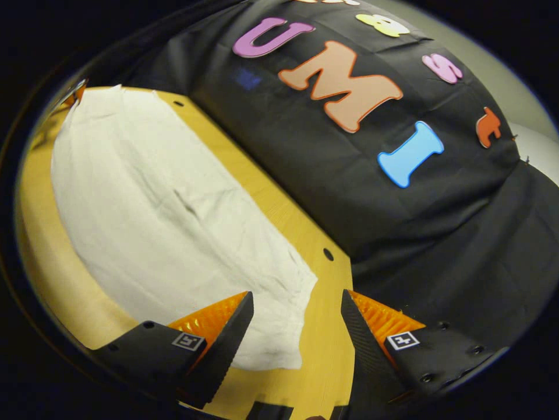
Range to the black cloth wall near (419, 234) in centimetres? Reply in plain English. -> The camera sees the black cloth wall near (419, 234) at a depth of 65 cm.
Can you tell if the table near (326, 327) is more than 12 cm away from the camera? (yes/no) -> Yes.
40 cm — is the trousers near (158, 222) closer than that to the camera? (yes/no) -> Yes.
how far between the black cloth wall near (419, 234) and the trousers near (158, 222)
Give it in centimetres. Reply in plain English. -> The straight-line distance between the black cloth wall near (419, 234) and the trousers near (158, 222) is 91 cm.
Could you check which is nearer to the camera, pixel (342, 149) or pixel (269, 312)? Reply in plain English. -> Between pixel (342, 149) and pixel (269, 312), the one more in the foreground is pixel (269, 312).
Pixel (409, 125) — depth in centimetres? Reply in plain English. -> The estimated depth of pixel (409, 125) from the camera is 48 cm.
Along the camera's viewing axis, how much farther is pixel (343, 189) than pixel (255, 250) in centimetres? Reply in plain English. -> The additional distance from the camera to pixel (343, 189), beyond pixel (255, 250), is 30 cm.
